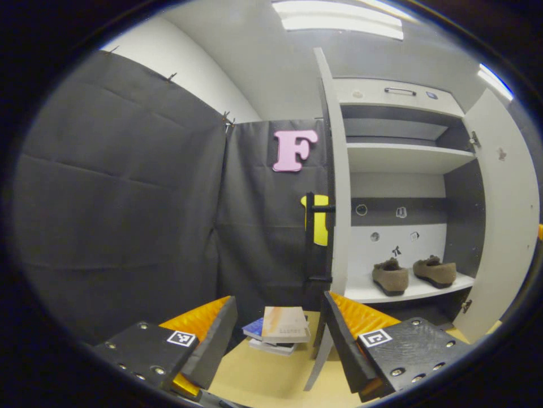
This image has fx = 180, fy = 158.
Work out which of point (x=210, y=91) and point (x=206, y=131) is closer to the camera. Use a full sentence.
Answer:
From the camera's viewpoint, the closer of point (x=210, y=91) and point (x=206, y=131) is point (x=206, y=131).
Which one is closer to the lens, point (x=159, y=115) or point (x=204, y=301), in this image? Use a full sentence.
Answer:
In the depth comparison of point (x=159, y=115) and point (x=204, y=301), the closer one is point (x=159, y=115).
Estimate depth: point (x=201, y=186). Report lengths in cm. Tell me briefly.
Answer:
In camera coordinates, point (x=201, y=186) has a depth of 102.9 centimetres.
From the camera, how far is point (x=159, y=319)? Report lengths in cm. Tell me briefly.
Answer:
Point (x=159, y=319) has a depth from the camera of 59.2 centimetres.
